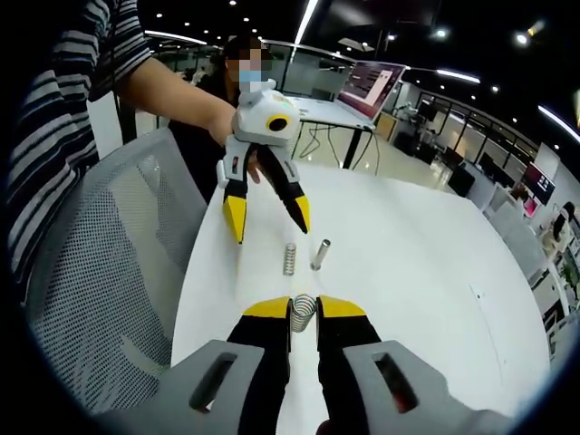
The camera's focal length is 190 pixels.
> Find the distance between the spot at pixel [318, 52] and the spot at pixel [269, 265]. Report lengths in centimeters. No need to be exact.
611
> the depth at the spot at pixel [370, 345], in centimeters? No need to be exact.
5
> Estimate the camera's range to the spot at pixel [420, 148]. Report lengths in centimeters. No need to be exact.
429
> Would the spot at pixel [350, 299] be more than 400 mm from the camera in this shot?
no
